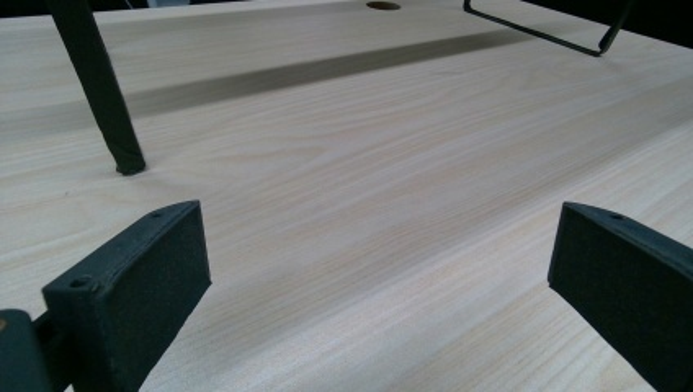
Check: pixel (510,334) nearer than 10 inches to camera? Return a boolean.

True

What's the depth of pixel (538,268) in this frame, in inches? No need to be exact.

7 inches

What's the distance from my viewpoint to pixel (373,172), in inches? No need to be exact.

10 inches

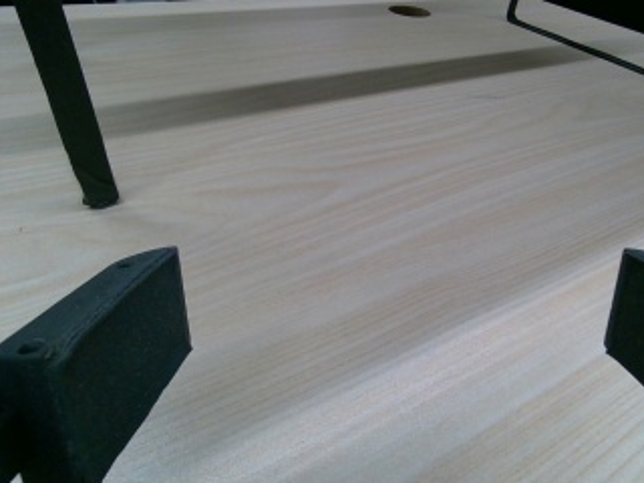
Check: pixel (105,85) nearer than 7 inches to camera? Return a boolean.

False

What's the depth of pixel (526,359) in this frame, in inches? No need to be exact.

7 inches

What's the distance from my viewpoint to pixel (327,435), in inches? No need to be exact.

6 inches

